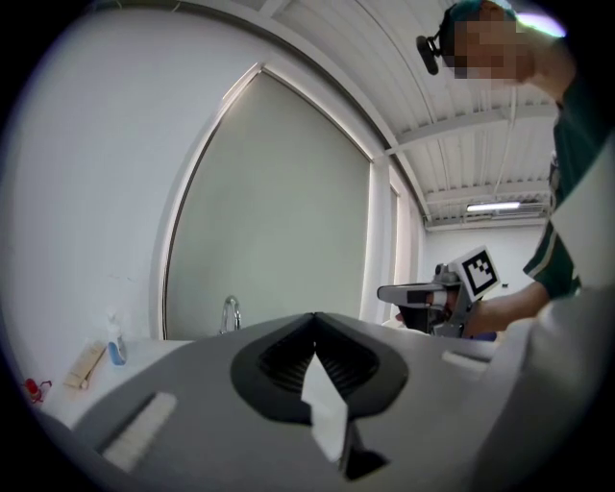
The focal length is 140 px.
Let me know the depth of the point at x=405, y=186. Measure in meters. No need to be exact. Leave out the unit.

2.0

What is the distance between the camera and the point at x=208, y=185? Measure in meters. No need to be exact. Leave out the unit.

0.5

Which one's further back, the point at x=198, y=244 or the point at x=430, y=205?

point at x=430, y=205

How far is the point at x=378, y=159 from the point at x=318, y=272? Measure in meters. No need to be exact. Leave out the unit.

1.6

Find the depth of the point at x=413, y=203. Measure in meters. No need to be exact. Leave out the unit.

2.4

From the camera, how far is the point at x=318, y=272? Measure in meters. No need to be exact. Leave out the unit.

1.0

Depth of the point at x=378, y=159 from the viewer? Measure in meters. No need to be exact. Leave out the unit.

1.5

